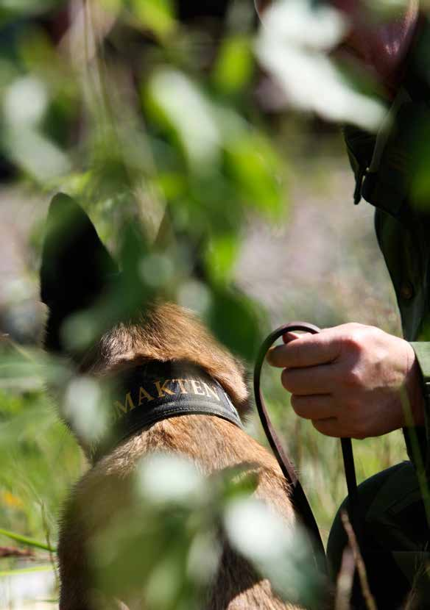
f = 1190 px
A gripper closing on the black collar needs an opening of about 4.4 centimeters.
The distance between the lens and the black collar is 88.6 centimeters.
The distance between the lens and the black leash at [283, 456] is 92.2 centimeters.
